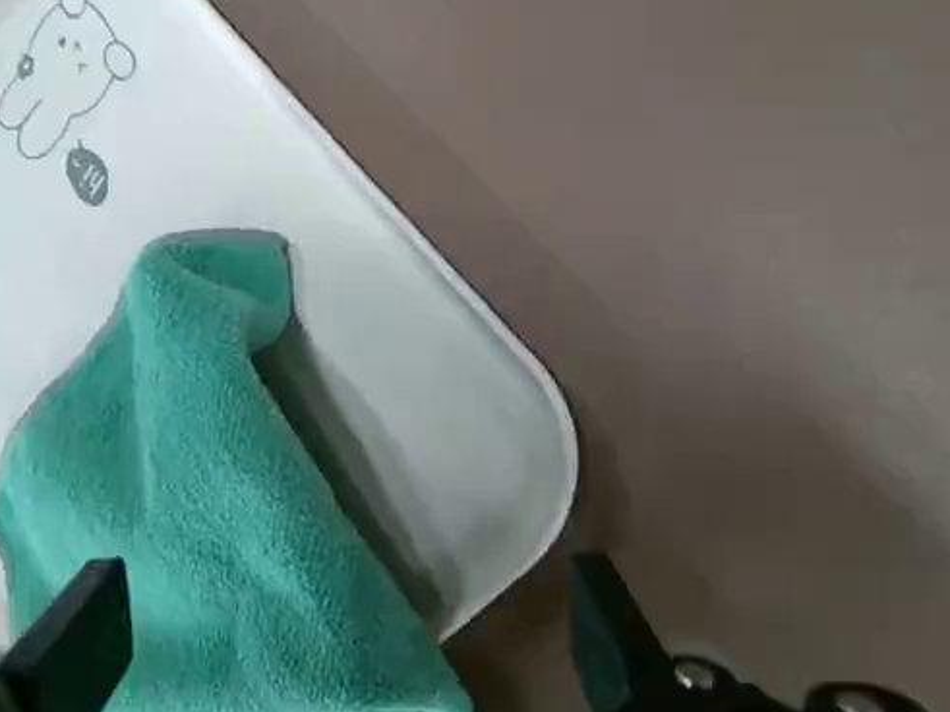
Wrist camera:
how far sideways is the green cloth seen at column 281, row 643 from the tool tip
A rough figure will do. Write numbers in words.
left: two centimetres
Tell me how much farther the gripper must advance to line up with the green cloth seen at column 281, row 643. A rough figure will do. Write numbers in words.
one centimetre
